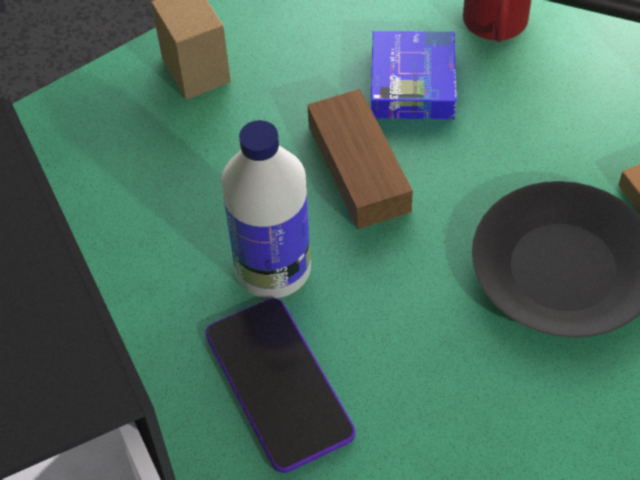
[request] quick check: the phone @ 280,385 or the spot at 211,85 closer to cam?
[reply] The phone @ 280,385 is closest.
[request] Is the spot at 269,58 less than 200 centimetres from the camera?
[reply] yes
[request] Say the depth of the block @ 359,159. [centimeters]
[reply] The depth is 113.0 centimetres.
[request] What's the as-the-crow-flies distance from the block @ 359,159 to the box @ 192,44 (centimeters)?
[reply] Just about 19.2 centimetres.
